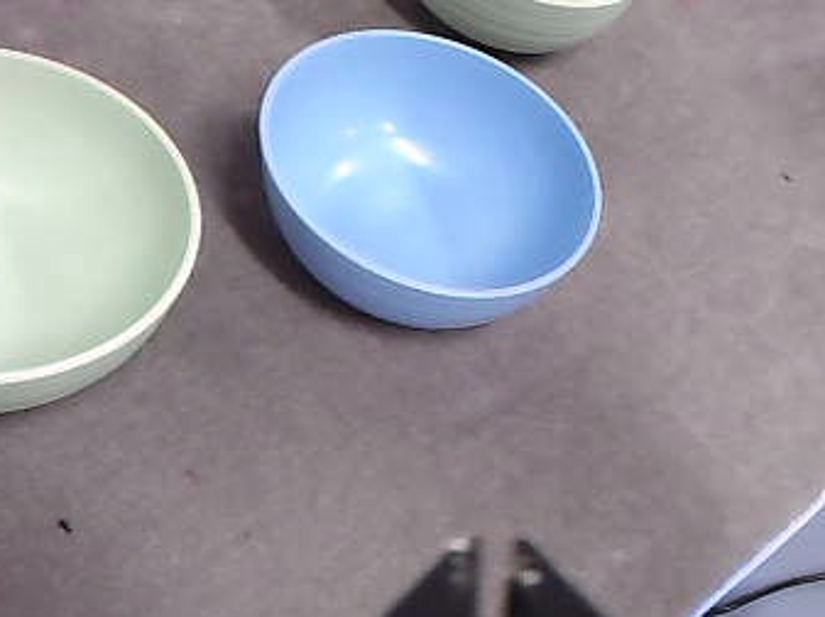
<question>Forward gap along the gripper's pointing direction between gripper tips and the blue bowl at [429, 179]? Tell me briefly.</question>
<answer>14.5 inches.</answer>
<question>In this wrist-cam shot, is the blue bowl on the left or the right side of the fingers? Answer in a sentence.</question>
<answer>I'm going with left.</answer>
